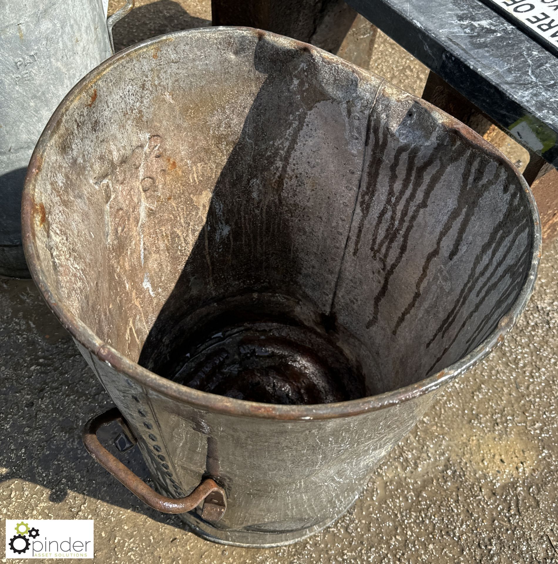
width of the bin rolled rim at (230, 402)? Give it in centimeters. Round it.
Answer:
42 cm
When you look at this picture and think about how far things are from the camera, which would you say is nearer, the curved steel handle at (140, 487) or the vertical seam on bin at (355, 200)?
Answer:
the curved steel handle
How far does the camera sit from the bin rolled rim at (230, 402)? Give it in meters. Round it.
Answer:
0.68 m
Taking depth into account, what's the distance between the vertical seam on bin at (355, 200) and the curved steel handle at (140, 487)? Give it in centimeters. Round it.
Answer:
44 cm
